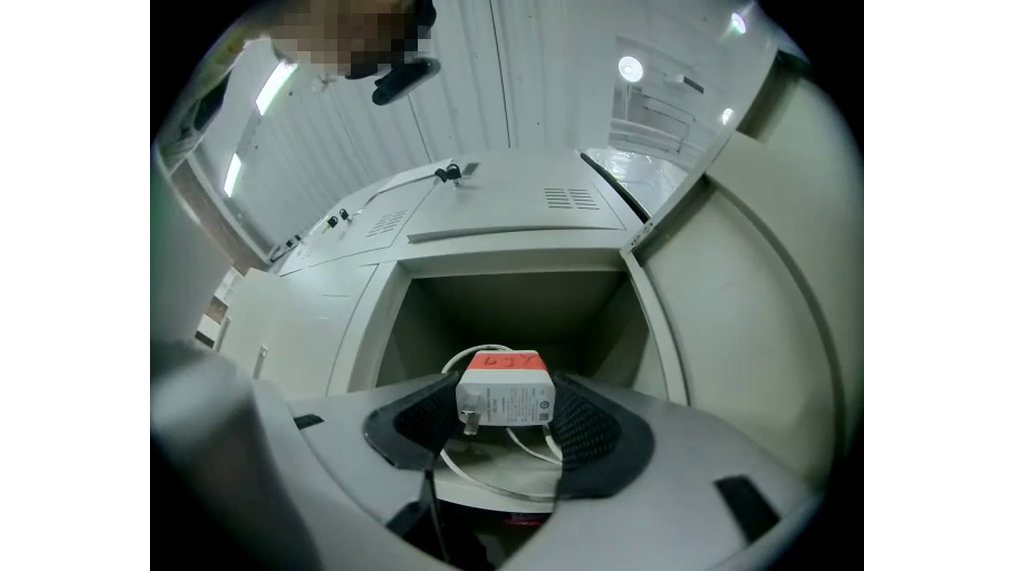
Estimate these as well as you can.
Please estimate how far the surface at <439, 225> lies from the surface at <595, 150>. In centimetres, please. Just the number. 62.8
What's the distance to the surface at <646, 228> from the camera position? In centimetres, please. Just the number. 11.9
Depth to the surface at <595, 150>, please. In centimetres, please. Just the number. 45.6
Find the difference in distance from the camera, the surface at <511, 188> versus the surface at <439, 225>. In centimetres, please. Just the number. 4.2
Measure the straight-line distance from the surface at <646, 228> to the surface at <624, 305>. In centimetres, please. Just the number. 13.2
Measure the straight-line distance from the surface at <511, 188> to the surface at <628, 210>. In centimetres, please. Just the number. 16.8
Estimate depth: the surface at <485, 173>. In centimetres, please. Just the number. 28.3
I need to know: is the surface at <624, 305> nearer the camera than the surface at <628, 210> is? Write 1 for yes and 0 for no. 0
